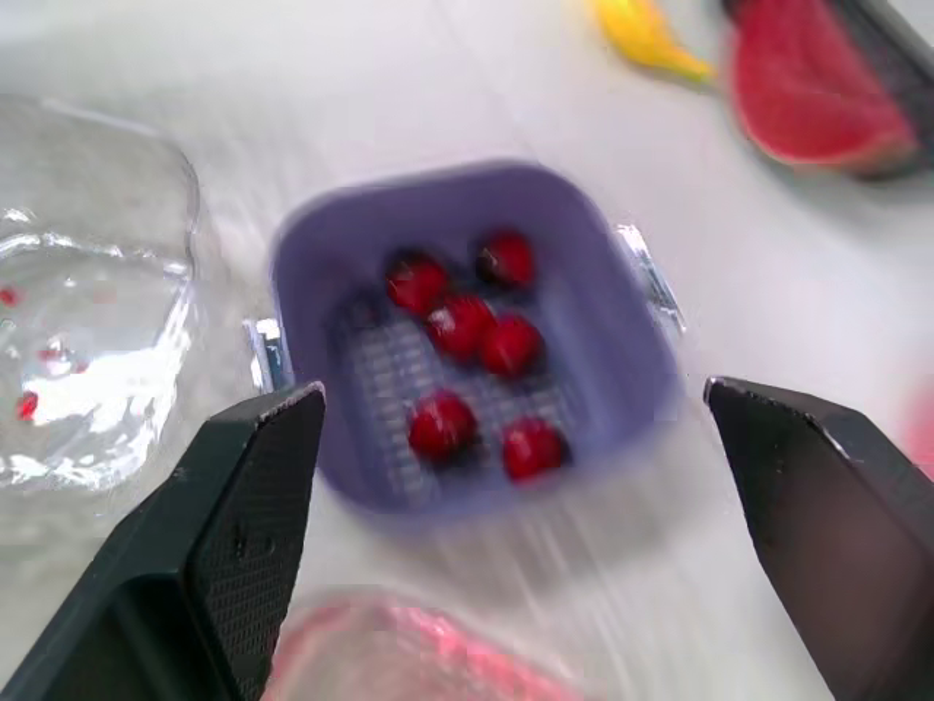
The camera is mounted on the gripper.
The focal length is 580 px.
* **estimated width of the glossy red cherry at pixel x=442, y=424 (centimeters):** 3.1
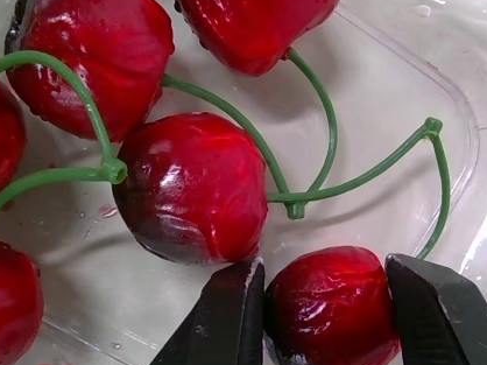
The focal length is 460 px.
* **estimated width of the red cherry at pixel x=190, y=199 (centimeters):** 2.8
